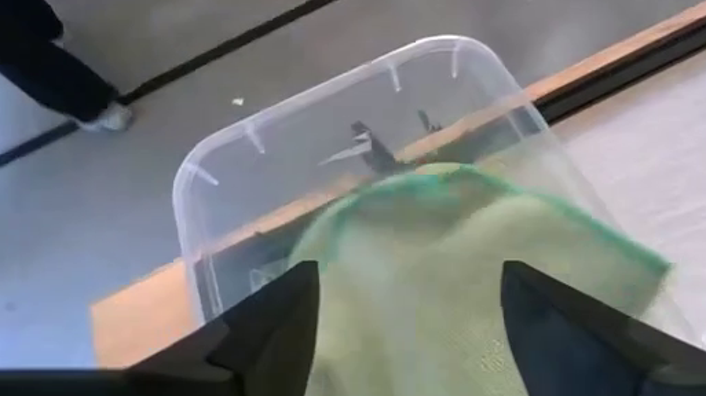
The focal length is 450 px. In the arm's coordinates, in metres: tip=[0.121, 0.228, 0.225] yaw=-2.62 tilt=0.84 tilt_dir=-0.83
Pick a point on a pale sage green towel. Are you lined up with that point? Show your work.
Pale sage green towel: pixel (454, 285)
Where the gripper would land if it went straight down: (467, 379)
Gap right in the image ~ 0.005 m (measured parallel to the ground, though from here the point appears left of the landing spot)
Gap up in the image ~ 0.023 m
Image right, in the arm's axes = (cos(yaw), sin(yaw)) = (cos(-2.62), sin(-2.62)) = (-0.867, -0.498)
Image up, in the arm's axes = (-sin(yaw), cos(yaw)) = (0.498, -0.867)
Move = gap right * image right + gap up * image up = 0.005 * (-0.867, -0.498) + 0.023 * (0.498, -0.867) = (0.007, -0.022) m
Goal = tip + move = (0.121, 0.228) + (0.007, -0.022) = (0.128, 0.206) m
Length of the move = sqrt(0.007**2 + (-0.022)**2) = 0.023 m
Lined up (within 0.02 m)? 0.023 >= 0.02, so no
